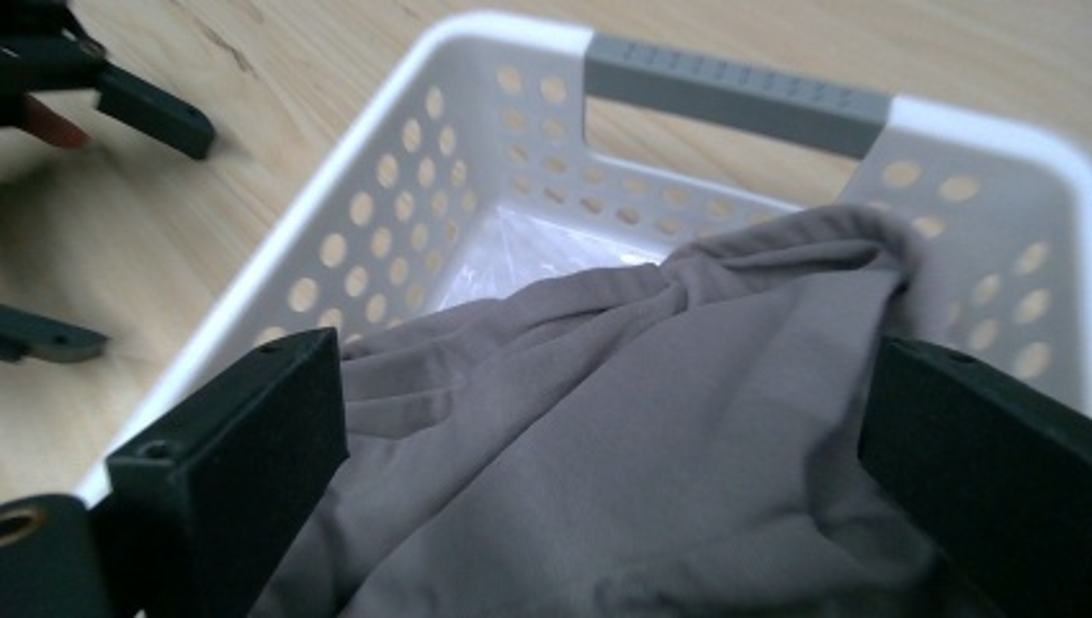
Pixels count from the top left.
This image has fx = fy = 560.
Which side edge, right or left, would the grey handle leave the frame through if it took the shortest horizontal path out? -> Right.
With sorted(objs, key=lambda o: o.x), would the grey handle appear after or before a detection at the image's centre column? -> After.
